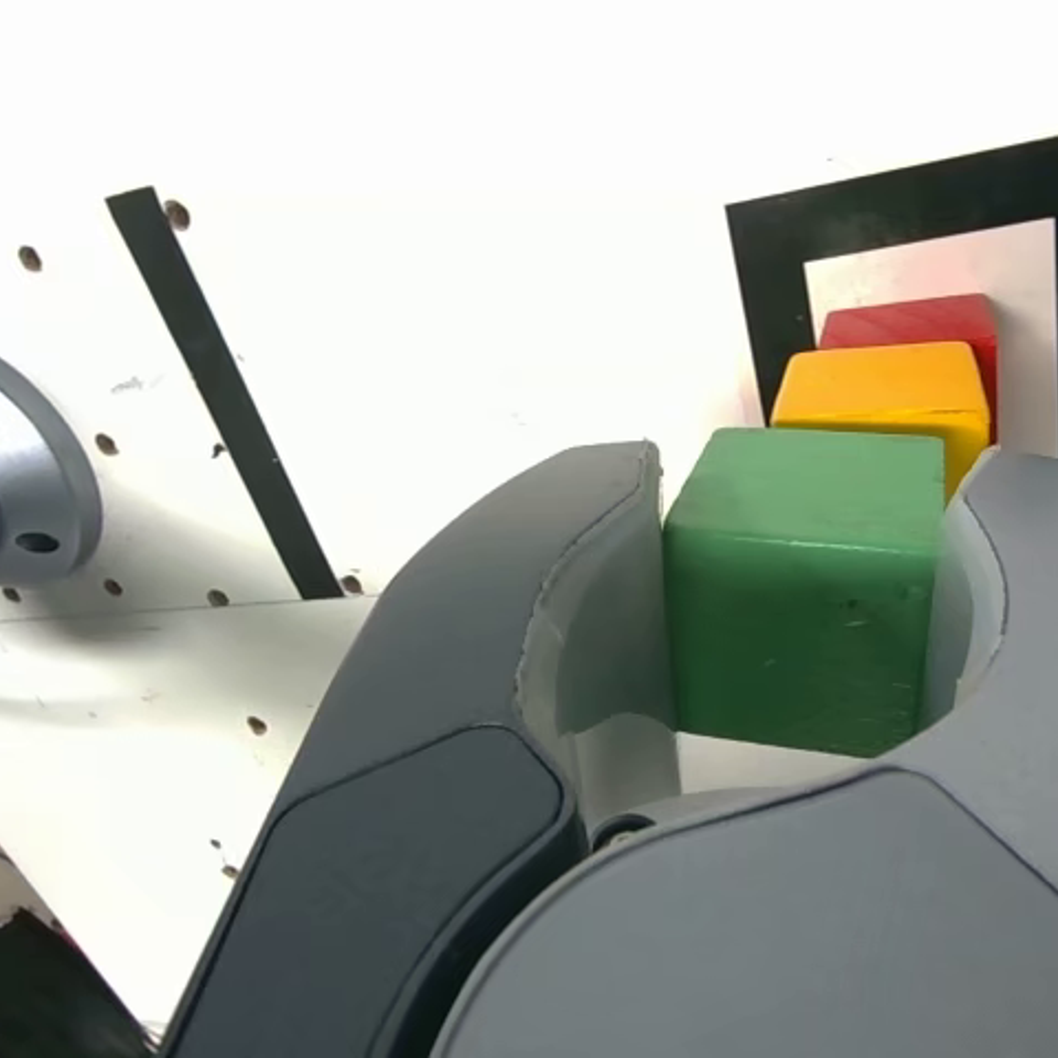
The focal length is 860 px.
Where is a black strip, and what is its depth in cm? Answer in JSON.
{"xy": [137, 210], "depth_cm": 26.6}
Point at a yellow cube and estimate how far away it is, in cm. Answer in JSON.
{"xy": [880, 386], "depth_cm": 16.9}
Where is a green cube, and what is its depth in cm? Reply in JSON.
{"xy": [843, 633], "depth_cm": 11.4}
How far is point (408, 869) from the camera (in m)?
0.06
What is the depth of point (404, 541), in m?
0.30
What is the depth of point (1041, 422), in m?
0.23
